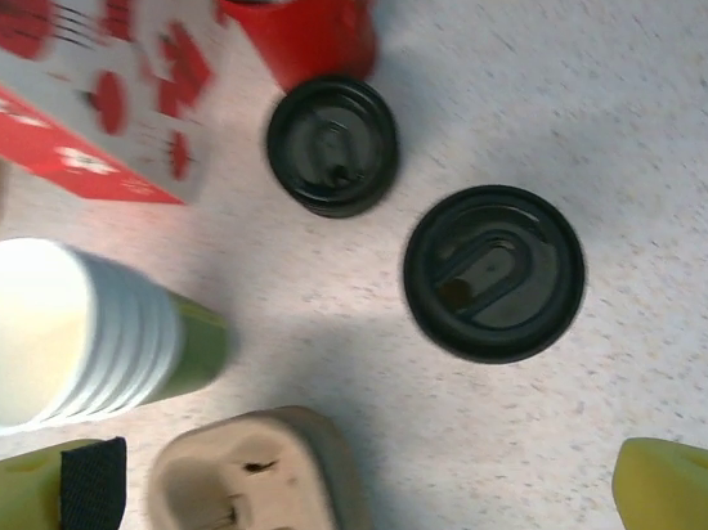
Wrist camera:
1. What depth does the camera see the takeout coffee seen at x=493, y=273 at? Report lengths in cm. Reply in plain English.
The range from the camera to the takeout coffee seen at x=493, y=273 is 23.7 cm.
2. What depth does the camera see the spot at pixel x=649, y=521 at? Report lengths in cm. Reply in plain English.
The range from the camera to the spot at pixel x=649, y=521 is 8.1 cm.
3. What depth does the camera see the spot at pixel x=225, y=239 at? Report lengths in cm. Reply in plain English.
The range from the camera to the spot at pixel x=225, y=239 is 40.5 cm.
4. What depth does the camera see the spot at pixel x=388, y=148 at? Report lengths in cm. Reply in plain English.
The range from the camera to the spot at pixel x=388, y=148 is 33.7 cm.
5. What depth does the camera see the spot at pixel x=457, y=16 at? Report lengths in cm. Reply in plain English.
The range from the camera to the spot at pixel x=457, y=16 is 40.3 cm.
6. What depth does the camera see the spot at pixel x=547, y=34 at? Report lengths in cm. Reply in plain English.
The range from the camera to the spot at pixel x=547, y=34 is 38.4 cm.
